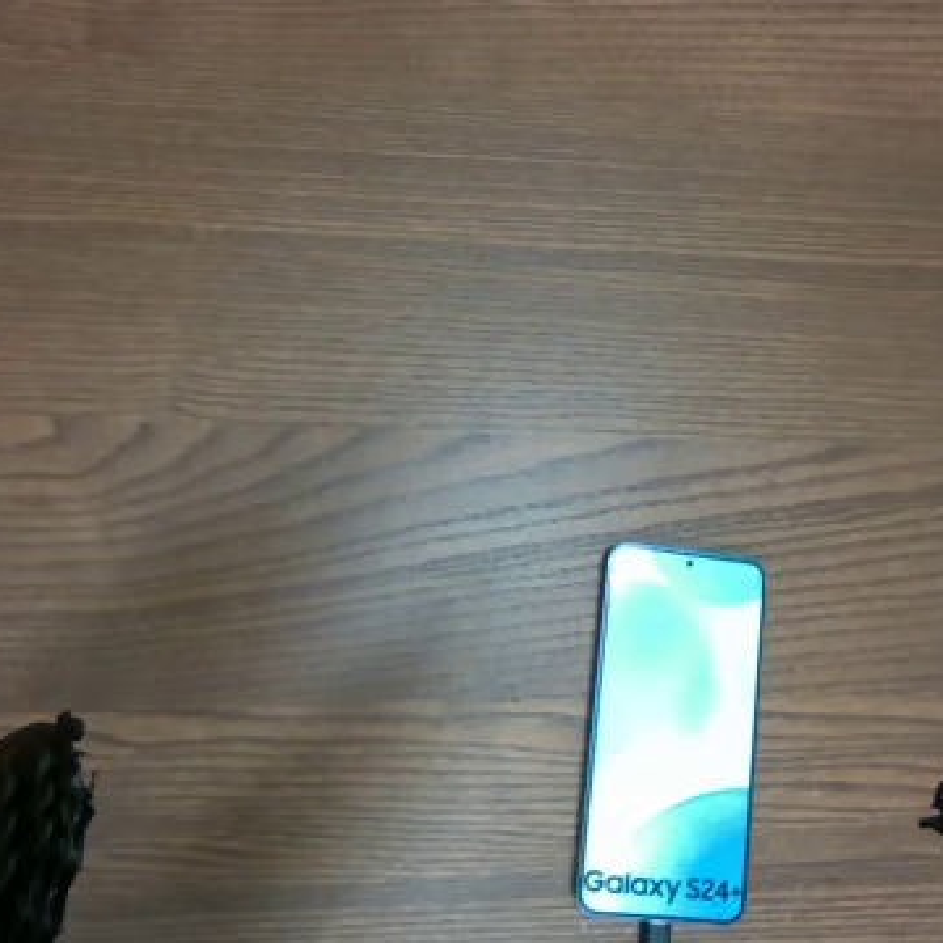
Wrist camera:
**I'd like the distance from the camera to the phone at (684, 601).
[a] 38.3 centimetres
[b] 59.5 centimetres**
a

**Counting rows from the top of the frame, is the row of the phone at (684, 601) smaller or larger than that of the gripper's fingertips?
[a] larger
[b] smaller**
b

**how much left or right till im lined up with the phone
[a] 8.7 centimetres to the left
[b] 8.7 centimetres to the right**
b

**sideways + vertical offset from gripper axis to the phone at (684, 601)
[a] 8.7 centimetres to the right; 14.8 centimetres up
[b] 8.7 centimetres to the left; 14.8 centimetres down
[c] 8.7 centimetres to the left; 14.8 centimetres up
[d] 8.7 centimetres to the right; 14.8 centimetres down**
d

